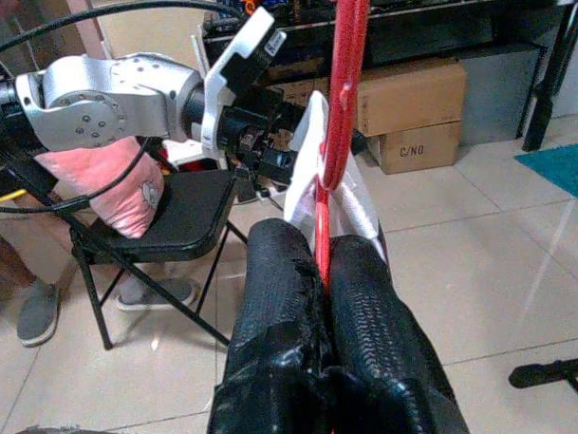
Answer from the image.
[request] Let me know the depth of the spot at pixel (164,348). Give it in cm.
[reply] 109.6 cm.
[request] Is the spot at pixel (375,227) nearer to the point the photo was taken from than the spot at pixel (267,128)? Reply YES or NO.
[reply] YES.
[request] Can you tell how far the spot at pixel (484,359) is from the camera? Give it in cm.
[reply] 94.1 cm.
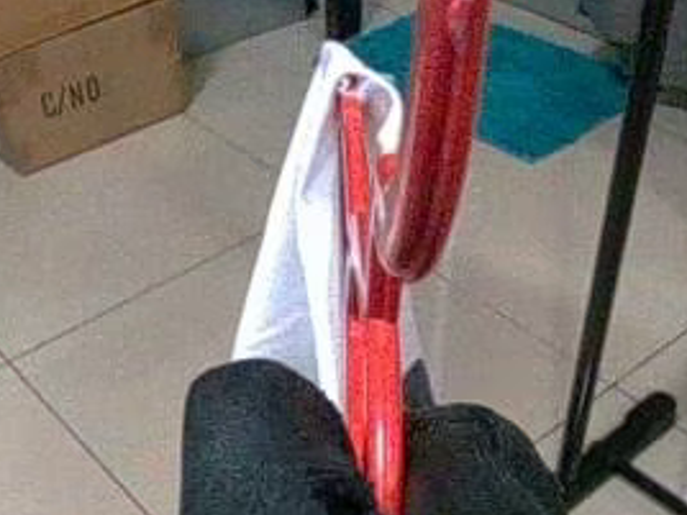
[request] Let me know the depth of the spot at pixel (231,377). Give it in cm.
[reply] 9.1 cm.
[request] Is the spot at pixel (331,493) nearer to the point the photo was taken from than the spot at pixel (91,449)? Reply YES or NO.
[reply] YES.
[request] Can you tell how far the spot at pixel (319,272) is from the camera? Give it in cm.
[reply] 11.5 cm.
